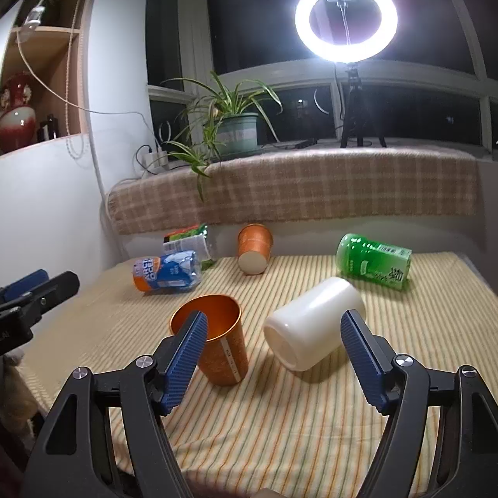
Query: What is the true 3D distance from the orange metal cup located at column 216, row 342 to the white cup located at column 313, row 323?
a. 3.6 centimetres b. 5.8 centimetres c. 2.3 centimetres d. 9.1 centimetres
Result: d
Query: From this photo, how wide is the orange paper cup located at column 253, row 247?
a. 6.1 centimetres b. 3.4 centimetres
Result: a
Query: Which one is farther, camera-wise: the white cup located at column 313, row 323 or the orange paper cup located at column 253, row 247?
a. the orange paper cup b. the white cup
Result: a
